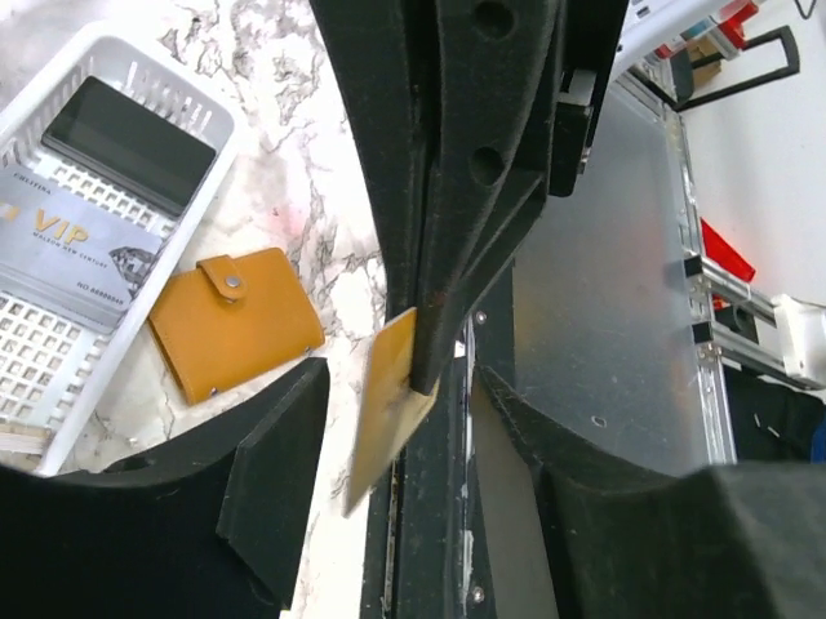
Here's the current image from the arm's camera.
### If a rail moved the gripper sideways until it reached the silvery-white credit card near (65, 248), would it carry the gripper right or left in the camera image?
left

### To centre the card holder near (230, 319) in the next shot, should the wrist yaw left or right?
left

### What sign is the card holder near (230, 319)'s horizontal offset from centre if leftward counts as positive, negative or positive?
positive

